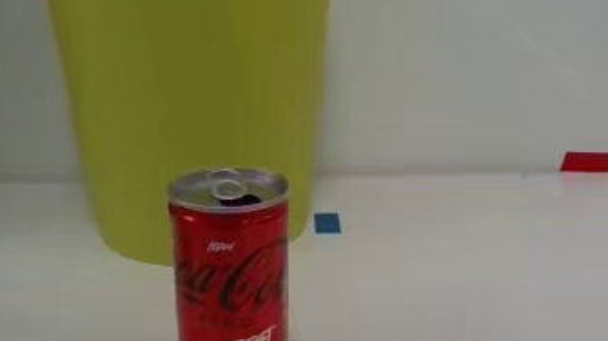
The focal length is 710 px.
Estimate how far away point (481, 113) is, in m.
0.614
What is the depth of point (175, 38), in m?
0.400
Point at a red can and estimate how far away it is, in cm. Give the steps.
Position in the image: (231, 287)
Opposite edges: (175, 291), (285, 291)
Size in the image = 285 − 175 = 110 px
Real size ≈ 4.9 cm
Depth = focal length × real size ÷ size in the image = 710 × 4.9 ÷ 110 = 31.6 cm
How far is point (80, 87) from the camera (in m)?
0.440
